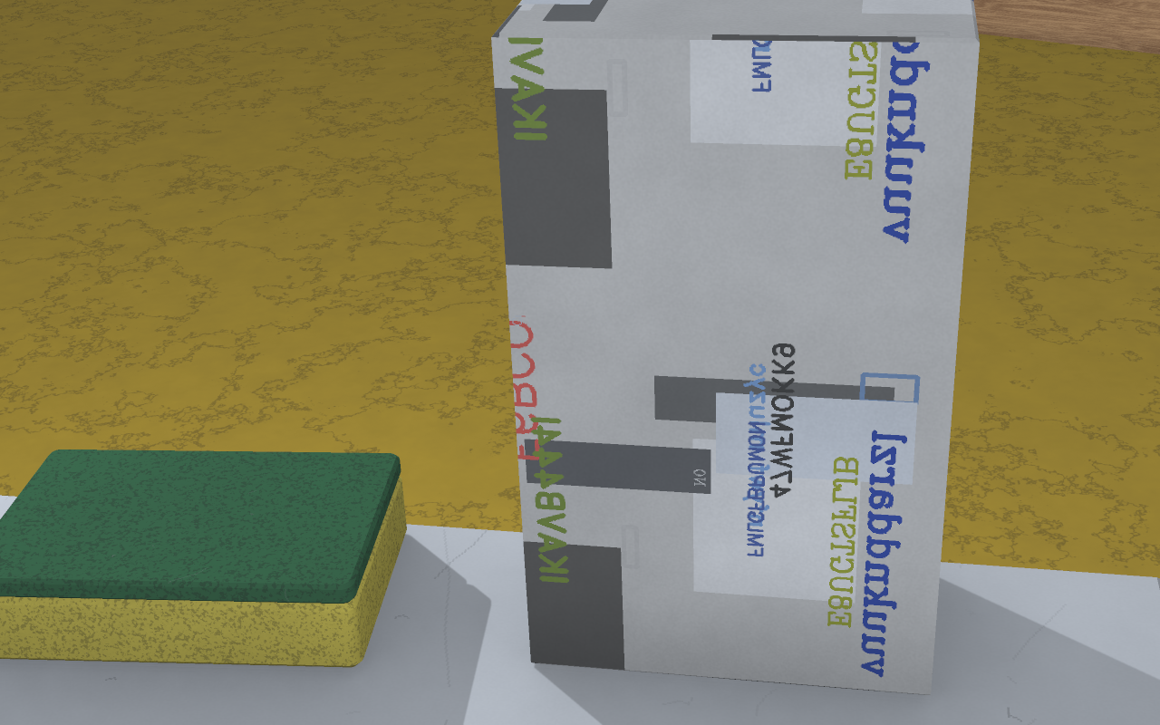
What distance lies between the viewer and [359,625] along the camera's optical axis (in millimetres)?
427

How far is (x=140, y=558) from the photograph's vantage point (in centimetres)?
43.4

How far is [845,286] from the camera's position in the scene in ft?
1.20

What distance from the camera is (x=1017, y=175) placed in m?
2.78

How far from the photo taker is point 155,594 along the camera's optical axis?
16.71 inches

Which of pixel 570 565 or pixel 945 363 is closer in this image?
pixel 945 363

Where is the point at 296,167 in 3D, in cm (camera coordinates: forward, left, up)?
(295.2, 51.7, 35.7)

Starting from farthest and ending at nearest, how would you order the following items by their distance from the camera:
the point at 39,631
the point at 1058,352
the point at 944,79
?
the point at 1058,352 > the point at 39,631 > the point at 944,79

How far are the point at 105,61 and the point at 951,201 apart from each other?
3.54 meters

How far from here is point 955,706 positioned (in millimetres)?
409

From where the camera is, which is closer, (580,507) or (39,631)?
(580,507)

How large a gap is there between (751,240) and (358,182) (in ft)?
8.39

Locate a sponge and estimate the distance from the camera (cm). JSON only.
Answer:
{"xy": [200, 556], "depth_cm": 43.3}

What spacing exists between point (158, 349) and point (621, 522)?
6.495 feet

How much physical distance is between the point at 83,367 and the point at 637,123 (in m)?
2.02

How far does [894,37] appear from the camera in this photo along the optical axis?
33.9 centimetres

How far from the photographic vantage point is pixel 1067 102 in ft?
10.22

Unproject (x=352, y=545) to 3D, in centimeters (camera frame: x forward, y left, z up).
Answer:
(43.6, 6.1, -4.9)
